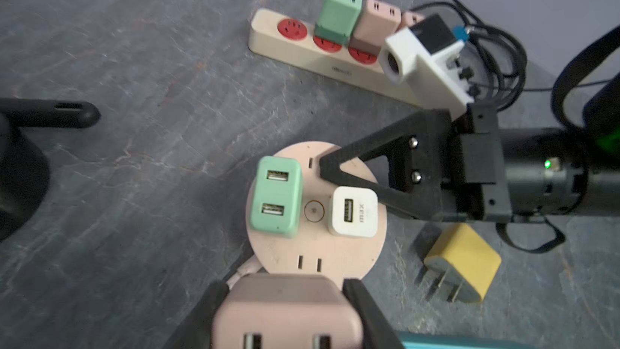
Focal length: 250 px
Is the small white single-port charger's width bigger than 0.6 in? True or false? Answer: true
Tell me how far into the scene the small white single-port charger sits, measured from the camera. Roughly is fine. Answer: Relative to the camera, the small white single-port charger sits at a depth of 6 in.
